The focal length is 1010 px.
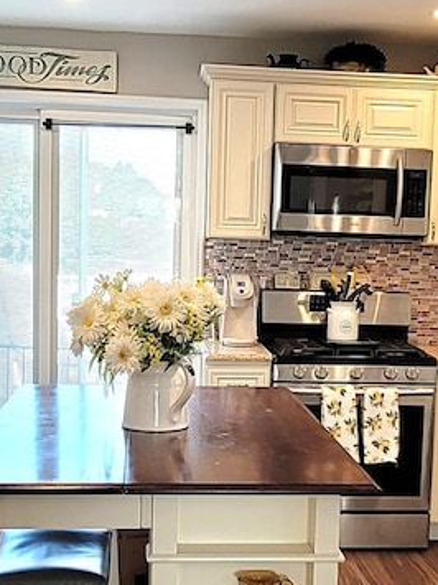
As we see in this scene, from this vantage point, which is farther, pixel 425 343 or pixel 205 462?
pixel 425 343

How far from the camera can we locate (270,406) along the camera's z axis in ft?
10.6

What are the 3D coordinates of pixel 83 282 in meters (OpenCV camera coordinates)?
(-0.73, -0.05, 5.47)

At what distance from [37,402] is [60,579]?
878 mm

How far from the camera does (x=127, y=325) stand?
2668 millimetres

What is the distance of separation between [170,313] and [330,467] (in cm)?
59

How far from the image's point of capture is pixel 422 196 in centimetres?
505

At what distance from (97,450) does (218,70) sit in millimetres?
2876

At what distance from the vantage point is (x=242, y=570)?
95.2 inches

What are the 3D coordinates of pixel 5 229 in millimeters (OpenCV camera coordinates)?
(-1128, -322, 5440)

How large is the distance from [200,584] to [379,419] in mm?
2408

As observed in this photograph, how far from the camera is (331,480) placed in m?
2.30

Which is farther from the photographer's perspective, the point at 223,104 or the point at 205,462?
the point at 223,104

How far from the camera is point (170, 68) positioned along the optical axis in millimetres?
5371

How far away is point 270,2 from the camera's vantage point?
4546 millimetres

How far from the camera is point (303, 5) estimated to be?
4.59 metres

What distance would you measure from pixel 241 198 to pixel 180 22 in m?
0.88

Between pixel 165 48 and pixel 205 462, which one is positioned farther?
pixel 165 48

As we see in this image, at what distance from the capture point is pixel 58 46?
5328 millimetres

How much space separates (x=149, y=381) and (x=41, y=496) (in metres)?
0.60

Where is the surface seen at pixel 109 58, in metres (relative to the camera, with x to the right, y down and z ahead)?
(-0.56, -1.18, 5.32)
